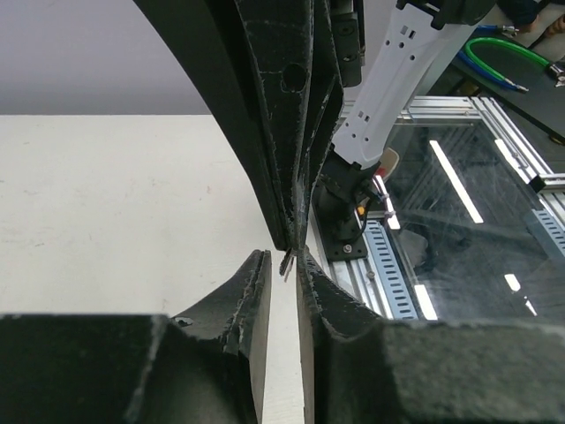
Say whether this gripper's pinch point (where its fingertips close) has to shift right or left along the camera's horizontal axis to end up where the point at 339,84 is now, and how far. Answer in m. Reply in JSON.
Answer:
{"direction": "right", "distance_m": 0.025}

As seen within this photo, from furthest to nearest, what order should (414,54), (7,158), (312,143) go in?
(7,158)
(414,54)
(312,143)

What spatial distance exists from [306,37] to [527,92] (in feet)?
3.77

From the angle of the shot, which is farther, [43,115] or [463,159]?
[463,159]

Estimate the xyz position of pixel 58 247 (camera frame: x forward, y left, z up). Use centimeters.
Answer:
(50.2, 32.8, -4.7)

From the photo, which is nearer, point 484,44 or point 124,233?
point 124,233

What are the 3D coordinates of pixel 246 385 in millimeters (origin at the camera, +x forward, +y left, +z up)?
(67, 7, -33)

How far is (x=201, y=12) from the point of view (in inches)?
3.81

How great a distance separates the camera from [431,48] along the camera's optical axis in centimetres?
36.0

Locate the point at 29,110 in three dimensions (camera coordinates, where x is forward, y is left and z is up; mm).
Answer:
(693, 513, 212)

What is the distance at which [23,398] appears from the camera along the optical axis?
3.0cm

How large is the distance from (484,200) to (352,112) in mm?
407

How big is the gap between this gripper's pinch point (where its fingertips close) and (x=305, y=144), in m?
0.05

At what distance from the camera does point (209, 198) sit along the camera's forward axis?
59.1 centimetres

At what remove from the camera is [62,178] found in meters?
0.57

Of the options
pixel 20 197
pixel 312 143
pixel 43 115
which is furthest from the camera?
pixel 43 115

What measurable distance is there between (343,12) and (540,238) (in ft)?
2.33

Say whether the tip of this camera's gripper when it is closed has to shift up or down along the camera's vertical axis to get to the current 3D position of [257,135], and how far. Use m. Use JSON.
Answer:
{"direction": "up", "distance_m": 0.047}

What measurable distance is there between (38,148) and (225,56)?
0.65 meters

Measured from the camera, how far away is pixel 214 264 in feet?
1.71

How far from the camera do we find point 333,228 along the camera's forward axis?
57.9 centimetres

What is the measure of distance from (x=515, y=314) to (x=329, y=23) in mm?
596

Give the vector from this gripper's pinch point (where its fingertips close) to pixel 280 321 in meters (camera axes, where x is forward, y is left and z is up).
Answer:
(0.334, 0.004, -0.131)

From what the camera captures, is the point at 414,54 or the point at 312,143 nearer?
the point at 312,143

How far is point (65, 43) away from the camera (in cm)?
60.1

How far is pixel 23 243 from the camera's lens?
498mm

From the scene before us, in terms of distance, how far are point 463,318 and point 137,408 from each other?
593 mm
